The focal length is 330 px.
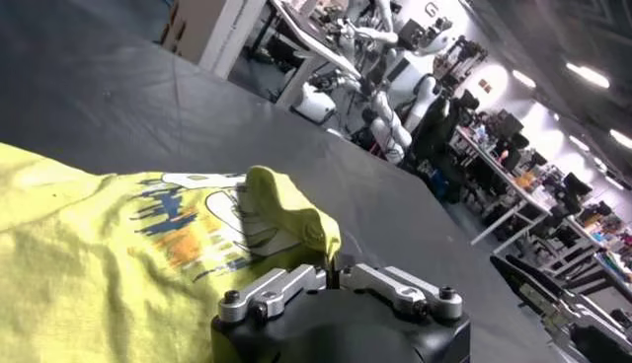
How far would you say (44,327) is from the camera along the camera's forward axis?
17.6cm

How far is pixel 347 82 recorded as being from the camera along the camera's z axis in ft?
7.632

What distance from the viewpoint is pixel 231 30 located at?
108.3cm

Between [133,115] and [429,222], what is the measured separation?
57.8 cm

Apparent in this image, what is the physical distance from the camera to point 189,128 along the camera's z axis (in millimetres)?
396

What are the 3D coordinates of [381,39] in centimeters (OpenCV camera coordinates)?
(51.9, -113.7, 257.5)

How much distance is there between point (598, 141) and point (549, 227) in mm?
2805

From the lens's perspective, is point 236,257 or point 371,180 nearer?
point 236,257

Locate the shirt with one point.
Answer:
(297,211)

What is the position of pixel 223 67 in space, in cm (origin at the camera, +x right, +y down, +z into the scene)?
(-33.4, -41.4, 116.4)

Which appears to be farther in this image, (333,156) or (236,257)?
(333,156)

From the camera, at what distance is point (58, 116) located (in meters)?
0.288

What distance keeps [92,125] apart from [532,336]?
76.8cm

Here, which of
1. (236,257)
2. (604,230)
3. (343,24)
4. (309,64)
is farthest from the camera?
(604,230)

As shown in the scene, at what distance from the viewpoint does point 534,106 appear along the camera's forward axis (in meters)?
5.541

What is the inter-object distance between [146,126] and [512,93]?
6586 mm

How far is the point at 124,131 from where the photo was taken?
0.325 m

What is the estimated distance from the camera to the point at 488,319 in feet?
1.763
